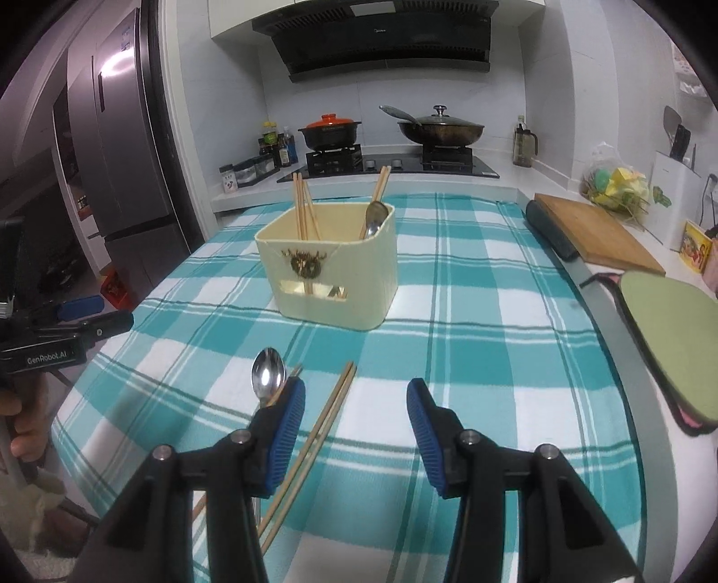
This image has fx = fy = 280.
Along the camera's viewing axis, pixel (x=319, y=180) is 80.3 centimetres out.
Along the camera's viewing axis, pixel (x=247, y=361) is 32.6 centimetres out.
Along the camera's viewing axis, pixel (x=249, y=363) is 32.2 centimetres out.
